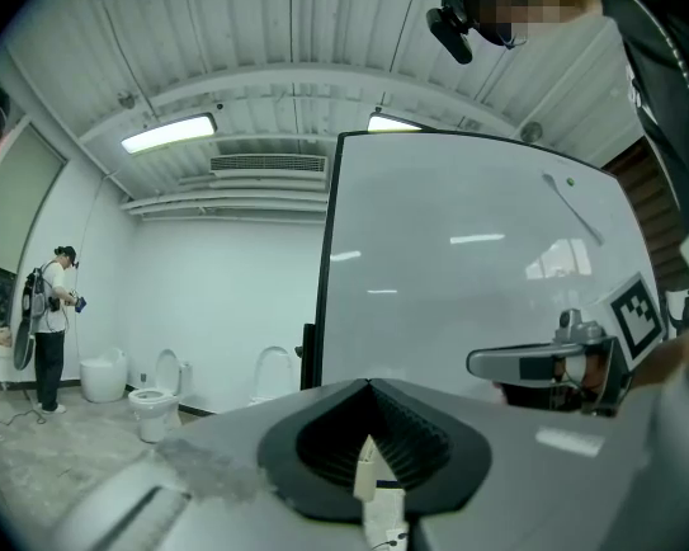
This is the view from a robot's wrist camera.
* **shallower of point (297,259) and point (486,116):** point (486,116)
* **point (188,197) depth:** 191.0 cm
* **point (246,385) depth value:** 173.2 cm
